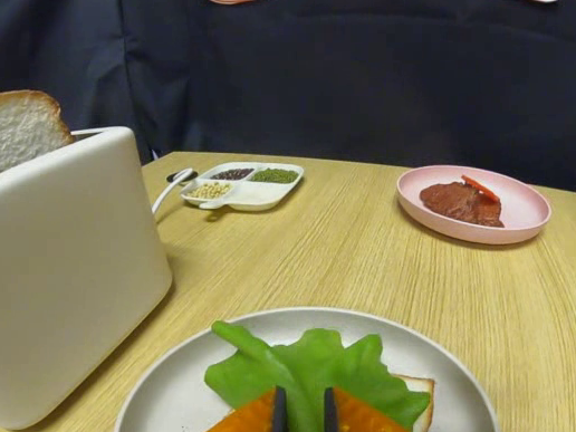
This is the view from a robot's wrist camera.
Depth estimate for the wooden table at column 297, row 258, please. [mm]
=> 371 mm
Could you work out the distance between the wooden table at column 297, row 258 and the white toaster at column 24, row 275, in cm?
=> 26.0 cm
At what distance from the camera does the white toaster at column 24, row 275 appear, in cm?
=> 16.8 cm
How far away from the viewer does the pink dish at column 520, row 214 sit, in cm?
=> 42.4 cm
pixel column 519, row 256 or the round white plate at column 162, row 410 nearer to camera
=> the round white plate at column 162, row 410
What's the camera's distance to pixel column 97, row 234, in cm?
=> 22.3 cm
